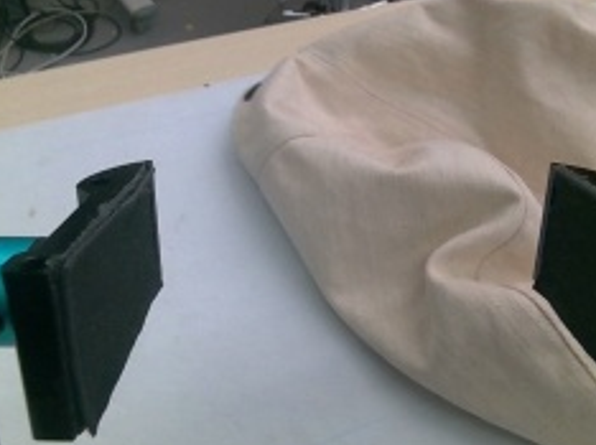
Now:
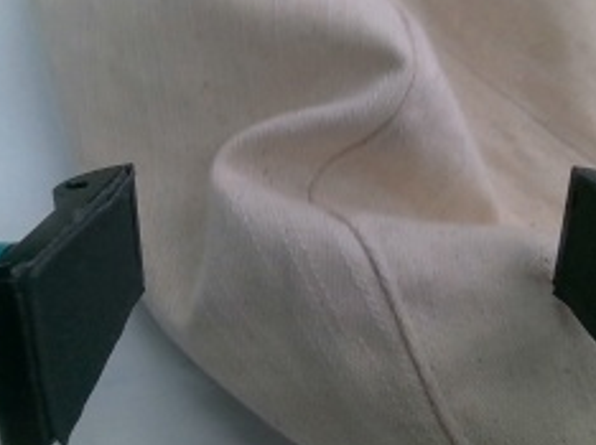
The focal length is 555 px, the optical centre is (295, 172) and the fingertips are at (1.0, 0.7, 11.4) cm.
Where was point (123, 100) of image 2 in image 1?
[355, 243]
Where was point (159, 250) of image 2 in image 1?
[394, 328]
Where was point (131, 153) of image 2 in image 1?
[360, 275]
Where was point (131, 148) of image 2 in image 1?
[360, 272]
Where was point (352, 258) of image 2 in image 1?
[525, 304]
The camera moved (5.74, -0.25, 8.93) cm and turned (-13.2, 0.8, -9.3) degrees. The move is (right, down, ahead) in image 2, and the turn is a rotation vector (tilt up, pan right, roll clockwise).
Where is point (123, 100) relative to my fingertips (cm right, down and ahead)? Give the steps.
Same point in image 1: (355, 243)
Lens distortion: small
With the camera's turn undone = (355, 243) rotated by (13.2, -0.8, 9.3) degrees = (345, 123)
Disparity in x = 345 - 123 = 222 px
Pixels from centre = 345 - 295 = 50 px
Depth = (focal length * move right - pixels from centre * move ahead) / disparity = (555 * 5.74 - 50 * 8.93) / 222 = (3185.7 - 446.5) / 222 = 2739.2 / 222 = 12.3 cm
Right of the camera = (x - centre x) * depth / focal length = (123 - 295) * 12.3 / 555 = -3.8 cm
Down from the camera = (y - centre y) * depth / focal length = (100 - 172) * 12.3 / 555 = -1.6 cm
Offset = (right, down, depth) - fingertips = (-3.8, -1.6, 12.3) - (1.0, 0.7, 11.4) = (-4.8, -2.3, 0.9) cm
Would the fingertips close on that exact spot? no
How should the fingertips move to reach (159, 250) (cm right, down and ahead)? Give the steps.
Same point in image 1: (394, 328)
Lens distortion: small
With the camera's turn undone = (394, 328) rotated by (13.2, -0.8, 9.3) degrees = (367, 209)
Disparity in x = 367 - 159 = 208 px
Pixels from centre = 367 - 295 = 72 px
Depth = (focal length * move right - pixels from centre * move ahead) / disparity = (555 * 5.74 - 72 * 8.93) / 208 = (3185.7 - 642.96) / 208 = 2542.74 / 208 = 12.2 cm
Right of the camera = (x - centre x) * depth / focal length = (159 - 295) * 12.2 / 555 = -3.0 cm
Down from the camera = (y - centre y) * depth / focal length = (250 - 172) * 12.2 / 555 = 1.7 cm
Offset = (right, down, depth) - fingertips = (-3.0, 1.7, 12.2) - (1.0, 0.7, 11.4) = (-4.0, 1.0, 0.8) cm
Would the fingertips close on that exact spot? maybe
